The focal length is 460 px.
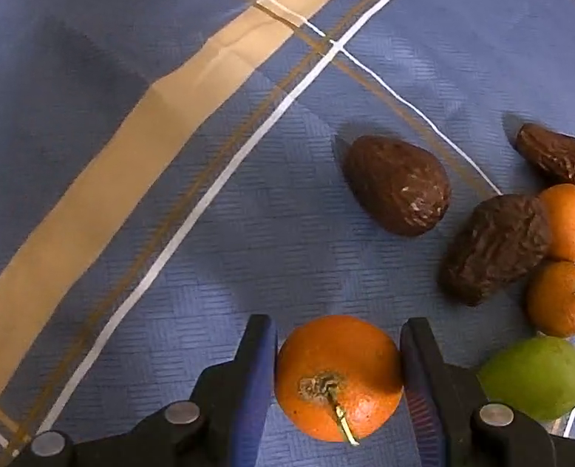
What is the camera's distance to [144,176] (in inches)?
6.51

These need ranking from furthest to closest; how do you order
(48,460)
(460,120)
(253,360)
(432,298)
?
(460,120) → (432,298) → (253,360) → (48,460)

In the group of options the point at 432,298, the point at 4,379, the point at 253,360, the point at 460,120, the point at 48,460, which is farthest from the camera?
the point at 460,120

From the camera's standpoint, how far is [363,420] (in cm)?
11.0

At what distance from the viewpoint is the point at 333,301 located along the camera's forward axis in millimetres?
170

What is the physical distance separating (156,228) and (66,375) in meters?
0.06

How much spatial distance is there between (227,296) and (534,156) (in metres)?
0.17

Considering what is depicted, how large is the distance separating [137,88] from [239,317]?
100mm

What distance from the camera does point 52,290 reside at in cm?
14.6

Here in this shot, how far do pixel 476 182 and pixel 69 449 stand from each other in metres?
0.20

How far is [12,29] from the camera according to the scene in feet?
0.54

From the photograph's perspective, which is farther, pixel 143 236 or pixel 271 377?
pixel 143 236

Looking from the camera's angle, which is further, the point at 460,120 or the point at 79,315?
the point at 460,120

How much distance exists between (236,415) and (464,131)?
183 millimetres

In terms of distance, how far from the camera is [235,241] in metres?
0.17

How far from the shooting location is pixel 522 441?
64 mm

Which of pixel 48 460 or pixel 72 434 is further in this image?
pixel 72 434

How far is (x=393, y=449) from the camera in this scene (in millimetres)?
160

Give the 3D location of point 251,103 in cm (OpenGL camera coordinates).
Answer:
(-1.6, 5.4, -18.4)

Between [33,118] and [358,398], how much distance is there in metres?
0.16

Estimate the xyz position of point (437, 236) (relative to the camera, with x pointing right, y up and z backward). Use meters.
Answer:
(0.065, -0.002, -0.189)

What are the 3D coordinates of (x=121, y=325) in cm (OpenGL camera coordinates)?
(-5.9, -3.3, -15.0)

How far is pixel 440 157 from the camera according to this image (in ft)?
0.66
